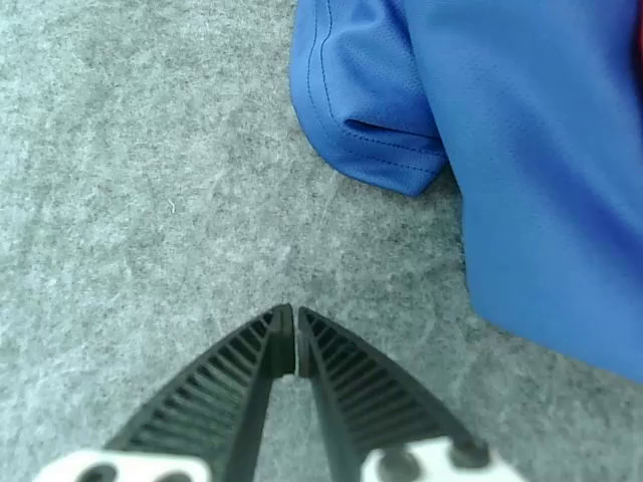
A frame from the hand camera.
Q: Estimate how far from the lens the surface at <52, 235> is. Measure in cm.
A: Roughly 16.5 cm from the viewpoint.
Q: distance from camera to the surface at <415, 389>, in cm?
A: That's 9.5 cm.
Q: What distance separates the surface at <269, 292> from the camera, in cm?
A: About 16.1 cm from the camera.
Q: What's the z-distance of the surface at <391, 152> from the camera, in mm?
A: Maybe 156 mm.
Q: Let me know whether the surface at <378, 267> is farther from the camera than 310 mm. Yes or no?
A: No
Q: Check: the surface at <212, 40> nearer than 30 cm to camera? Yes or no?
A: Yes
